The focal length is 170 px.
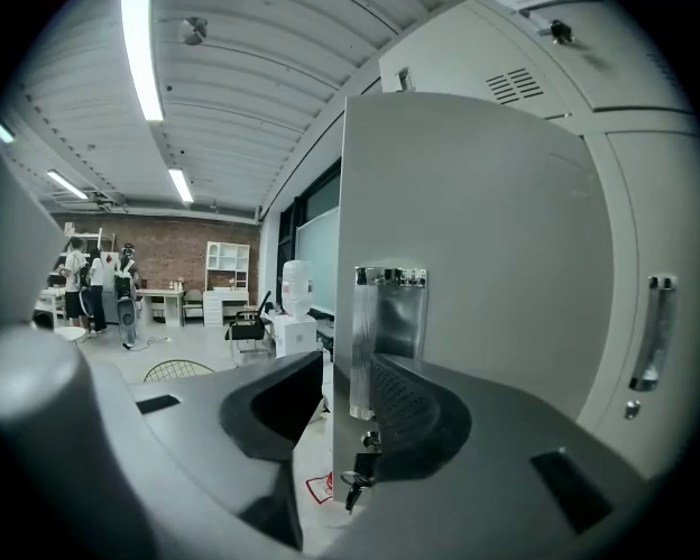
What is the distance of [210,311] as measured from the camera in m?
3.080

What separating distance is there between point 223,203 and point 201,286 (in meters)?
2.055

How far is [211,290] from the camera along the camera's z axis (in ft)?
11.209

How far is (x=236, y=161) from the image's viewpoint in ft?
6.326

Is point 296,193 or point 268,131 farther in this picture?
point 296,193

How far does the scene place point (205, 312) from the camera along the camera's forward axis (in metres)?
3.018

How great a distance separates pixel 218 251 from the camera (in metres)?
3.410

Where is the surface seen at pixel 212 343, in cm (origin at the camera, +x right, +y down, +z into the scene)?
(-230.2, 110.5, 230.9)

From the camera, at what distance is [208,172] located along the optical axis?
2024mm

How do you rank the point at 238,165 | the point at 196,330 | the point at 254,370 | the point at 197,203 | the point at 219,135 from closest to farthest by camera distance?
the point at 254,370, the point at 219,135, the point at 238,165, the point at 196,330, the point at 197,203

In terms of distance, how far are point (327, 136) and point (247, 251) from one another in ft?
11.277

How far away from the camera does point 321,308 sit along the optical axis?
211.1cm

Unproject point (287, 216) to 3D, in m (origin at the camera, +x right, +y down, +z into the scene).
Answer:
(-1.329, -1.355, 3.337)

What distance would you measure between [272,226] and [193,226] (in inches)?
81.10

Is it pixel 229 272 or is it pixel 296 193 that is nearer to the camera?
pixel 296 193

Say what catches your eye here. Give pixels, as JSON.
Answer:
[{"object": "latch plate", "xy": [388, 329]}, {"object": "door", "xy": [476, 239]}]

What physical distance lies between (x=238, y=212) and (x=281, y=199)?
4.979ft

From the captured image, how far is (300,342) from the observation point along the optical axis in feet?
4.265
